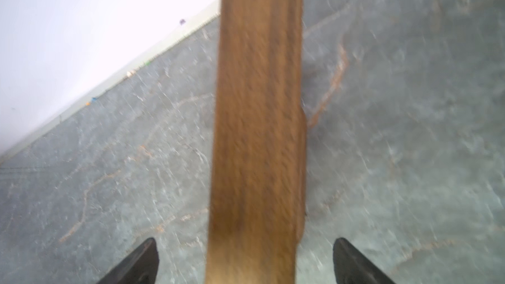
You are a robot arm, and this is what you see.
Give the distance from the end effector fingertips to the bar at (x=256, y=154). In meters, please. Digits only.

0.046

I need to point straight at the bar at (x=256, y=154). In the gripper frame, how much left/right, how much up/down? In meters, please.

0.005 to the right, 0.040 up

